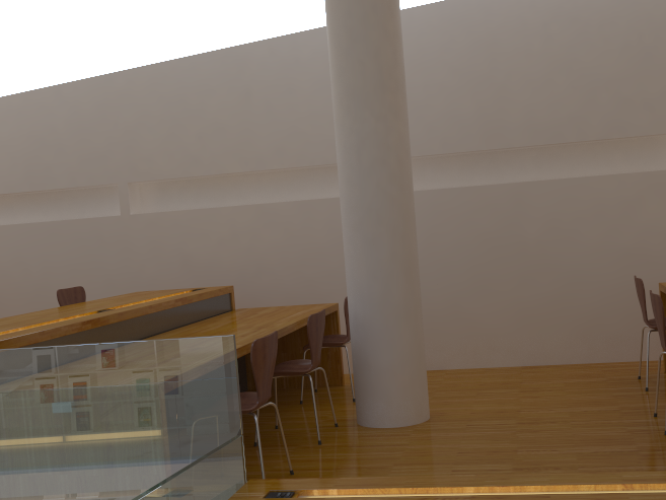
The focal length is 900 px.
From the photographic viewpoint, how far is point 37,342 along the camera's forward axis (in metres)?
4.03

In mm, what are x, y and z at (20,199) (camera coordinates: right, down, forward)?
(-2681, -433, 7823)

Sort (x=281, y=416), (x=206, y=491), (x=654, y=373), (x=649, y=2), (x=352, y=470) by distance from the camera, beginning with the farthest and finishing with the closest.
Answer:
(x=649, y=2) > (x=654, y=373) > (x=281, y=416) > (x=352, y=470) > (x=206, y=491)

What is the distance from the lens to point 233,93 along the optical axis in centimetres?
714

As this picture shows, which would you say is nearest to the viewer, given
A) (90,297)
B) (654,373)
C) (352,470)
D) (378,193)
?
(352,470)

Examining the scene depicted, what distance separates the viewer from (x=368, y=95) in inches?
196

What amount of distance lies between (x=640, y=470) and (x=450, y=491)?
1.22 metres

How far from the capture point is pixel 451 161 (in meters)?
7.00

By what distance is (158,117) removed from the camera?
729 centimetres

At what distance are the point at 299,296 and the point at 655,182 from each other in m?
2.81

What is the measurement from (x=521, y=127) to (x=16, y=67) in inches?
166

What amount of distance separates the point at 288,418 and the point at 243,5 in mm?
3453

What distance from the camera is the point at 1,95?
772 centimetres

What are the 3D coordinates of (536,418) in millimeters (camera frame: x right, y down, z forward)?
(1139, 941, 4969)

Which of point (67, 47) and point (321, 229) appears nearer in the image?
point (321, 229)

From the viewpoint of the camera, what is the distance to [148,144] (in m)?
7.32

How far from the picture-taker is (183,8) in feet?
24.0

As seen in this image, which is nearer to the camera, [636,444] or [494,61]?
[636,444]

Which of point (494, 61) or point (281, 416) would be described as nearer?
point (281, 416)

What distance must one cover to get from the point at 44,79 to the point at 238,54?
1.75m

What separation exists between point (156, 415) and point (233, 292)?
3.25 m

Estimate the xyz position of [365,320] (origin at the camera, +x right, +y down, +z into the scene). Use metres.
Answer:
(0.18, 0.40, 5.05)

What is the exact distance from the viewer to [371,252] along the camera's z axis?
197 inches
